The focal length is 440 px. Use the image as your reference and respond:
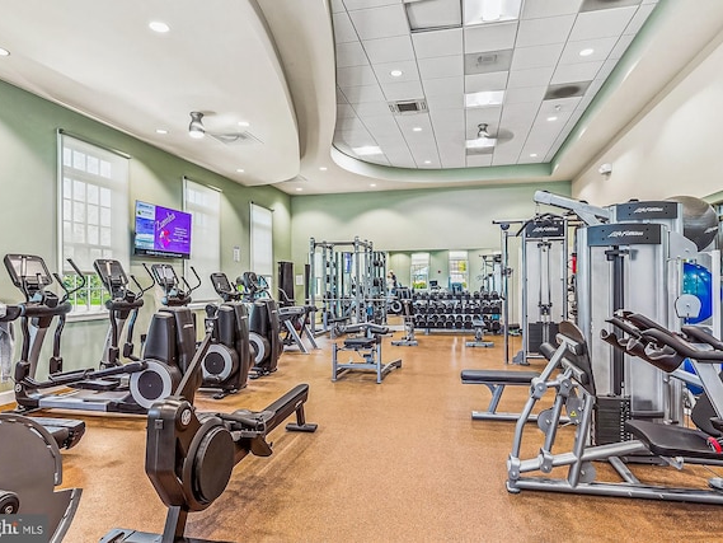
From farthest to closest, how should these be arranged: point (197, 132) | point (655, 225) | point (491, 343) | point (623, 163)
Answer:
point (491, 343) > point (623, 163) > point (197, 132) > point (655, 225)

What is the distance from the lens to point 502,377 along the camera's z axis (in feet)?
11.2

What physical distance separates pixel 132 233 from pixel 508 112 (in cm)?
567

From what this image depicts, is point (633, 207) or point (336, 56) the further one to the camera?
point (336, 56)

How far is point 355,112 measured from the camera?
21.4ft

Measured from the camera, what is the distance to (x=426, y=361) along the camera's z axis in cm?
620

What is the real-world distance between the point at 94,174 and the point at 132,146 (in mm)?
835

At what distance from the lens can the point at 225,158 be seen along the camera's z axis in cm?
717

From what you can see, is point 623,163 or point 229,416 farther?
point 623,163

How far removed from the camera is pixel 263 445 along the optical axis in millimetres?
2310

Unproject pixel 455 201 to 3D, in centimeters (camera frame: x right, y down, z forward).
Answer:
(223, -166, 1037)

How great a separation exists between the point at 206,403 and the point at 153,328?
3.07 feet

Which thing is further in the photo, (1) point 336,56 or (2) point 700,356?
(1) point 336,56

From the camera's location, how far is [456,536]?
200cm

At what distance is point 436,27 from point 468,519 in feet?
13.7

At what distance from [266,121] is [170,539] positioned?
4763 mm

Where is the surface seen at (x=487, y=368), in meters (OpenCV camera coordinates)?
(1.65, 1.26, 5.71)

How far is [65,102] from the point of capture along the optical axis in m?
4.95

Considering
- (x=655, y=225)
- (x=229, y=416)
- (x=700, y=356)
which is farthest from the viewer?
(x=655, y=225)

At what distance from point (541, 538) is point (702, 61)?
4.62m

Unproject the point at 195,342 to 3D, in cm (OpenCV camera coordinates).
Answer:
(-148, 63, 393)

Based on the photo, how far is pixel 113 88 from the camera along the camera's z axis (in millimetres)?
4518

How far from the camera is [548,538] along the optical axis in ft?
6.47
